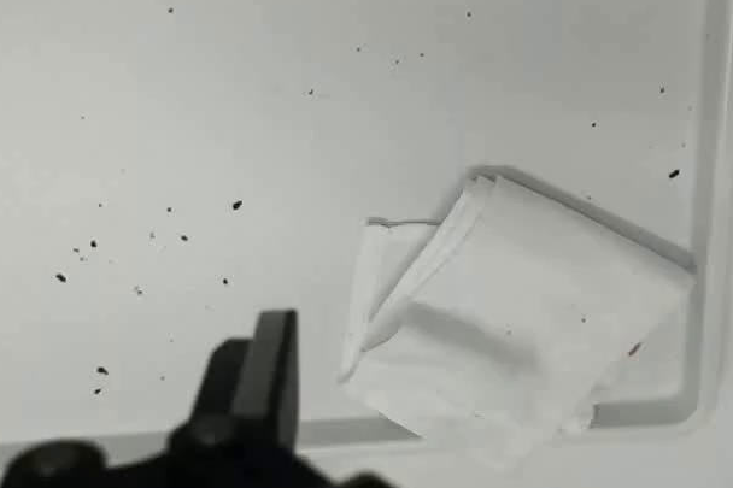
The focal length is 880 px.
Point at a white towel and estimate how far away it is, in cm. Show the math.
Pixel: (505, 304)
Opposite edges: (360, 253), (604, 378)
Size in pixels = sqrt((604 - 360)**2 + (378 - 253)**2) = 274 px
True size ~ 18.4 cm
Distance from the camera = focal length * true size / size in pixels = 880 * 18.4 / 274 = 59.1 cm
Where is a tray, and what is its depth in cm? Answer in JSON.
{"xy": [45, 63], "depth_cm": 51.5}
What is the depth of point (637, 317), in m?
0.574
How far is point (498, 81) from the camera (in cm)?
51.9
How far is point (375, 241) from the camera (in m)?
0.568
